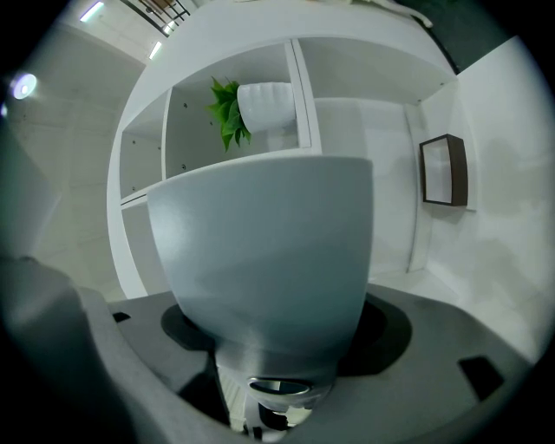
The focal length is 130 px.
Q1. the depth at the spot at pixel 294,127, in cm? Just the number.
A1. 40.1

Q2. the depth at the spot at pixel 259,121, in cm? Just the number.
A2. 22.0

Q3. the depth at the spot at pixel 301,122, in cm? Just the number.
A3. 17.9

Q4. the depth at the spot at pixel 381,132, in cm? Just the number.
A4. 35.7

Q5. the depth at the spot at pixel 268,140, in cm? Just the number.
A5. 42.4

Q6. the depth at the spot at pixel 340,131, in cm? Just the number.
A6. 38.4

